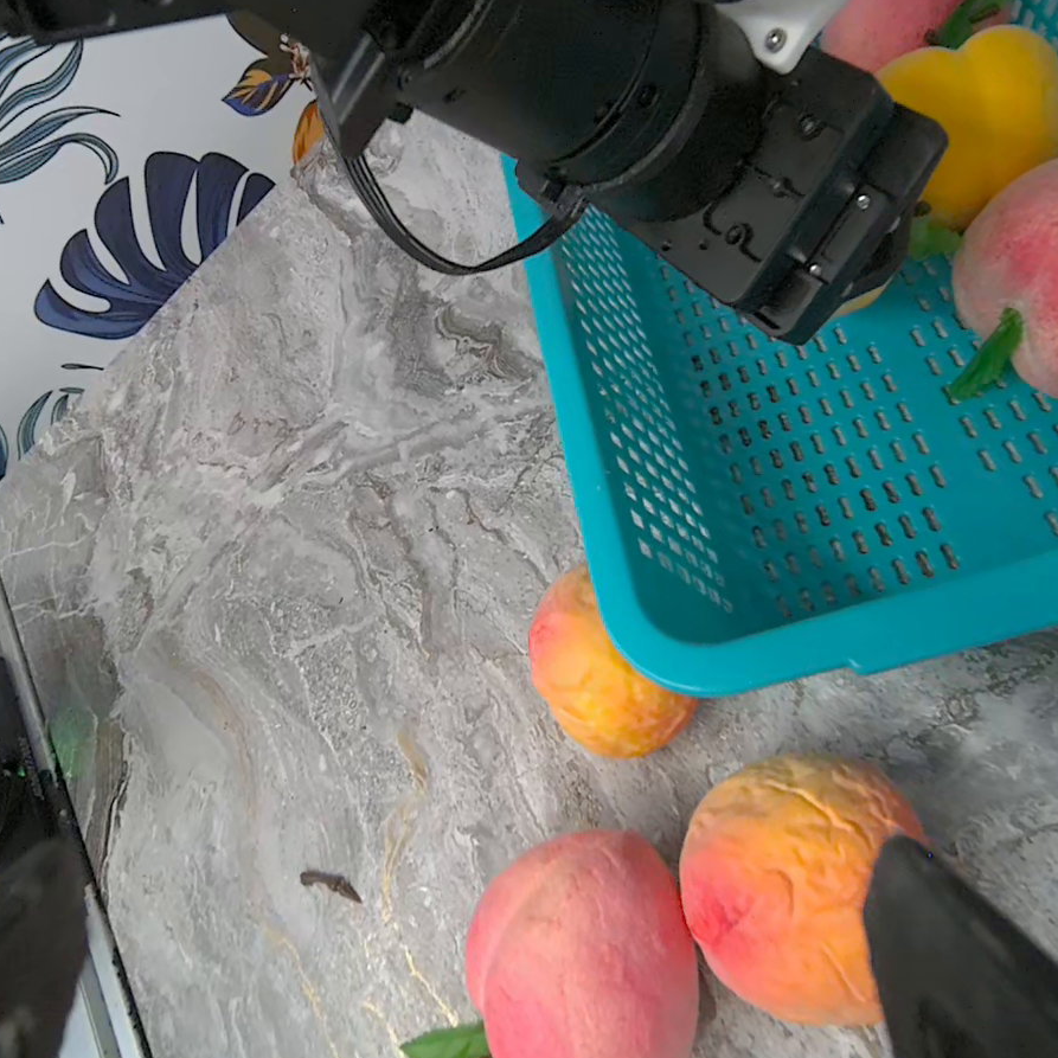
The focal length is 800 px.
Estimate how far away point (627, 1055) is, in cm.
22.3
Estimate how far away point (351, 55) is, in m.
0.170
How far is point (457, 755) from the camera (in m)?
0.354
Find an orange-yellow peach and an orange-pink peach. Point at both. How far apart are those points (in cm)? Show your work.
Orange-yellow peach: pixel (790, 832), depth ≈ 22.6 cm
Orange-pink peach: pixel (576, 961), depth ≈ 22.9 cm
Gap across the image ≈ 7.0 cm
Depth gap = 22.9 − 22.6 = 0.3 cm
Total distance = √(gap across the image² + depth gap²) = √(7.0² + 0.3²) = 7.0 cm
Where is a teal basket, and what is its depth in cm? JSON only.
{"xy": [821, 521], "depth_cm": 33.0}
